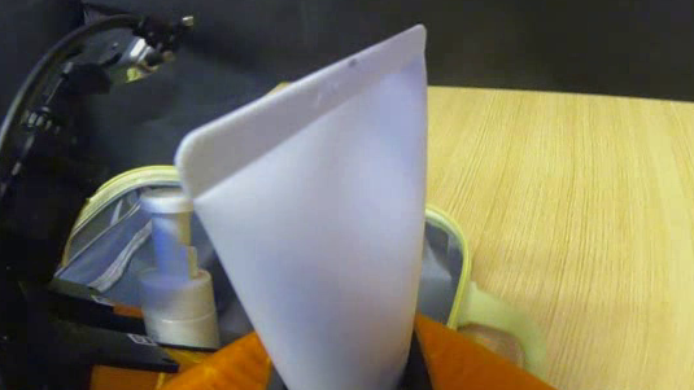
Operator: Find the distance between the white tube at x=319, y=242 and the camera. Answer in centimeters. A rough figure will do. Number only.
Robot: 7
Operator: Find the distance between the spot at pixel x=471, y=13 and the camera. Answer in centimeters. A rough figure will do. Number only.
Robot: 45
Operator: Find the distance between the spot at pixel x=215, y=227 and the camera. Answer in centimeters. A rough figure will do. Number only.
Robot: 6
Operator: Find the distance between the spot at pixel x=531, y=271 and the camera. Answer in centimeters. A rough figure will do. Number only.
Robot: 33
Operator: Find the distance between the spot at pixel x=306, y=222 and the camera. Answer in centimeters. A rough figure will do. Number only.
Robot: 7
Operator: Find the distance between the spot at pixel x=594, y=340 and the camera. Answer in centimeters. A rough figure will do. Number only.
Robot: 26
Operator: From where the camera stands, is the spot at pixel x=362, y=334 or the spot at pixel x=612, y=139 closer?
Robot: spot at pixel x=362, y=334
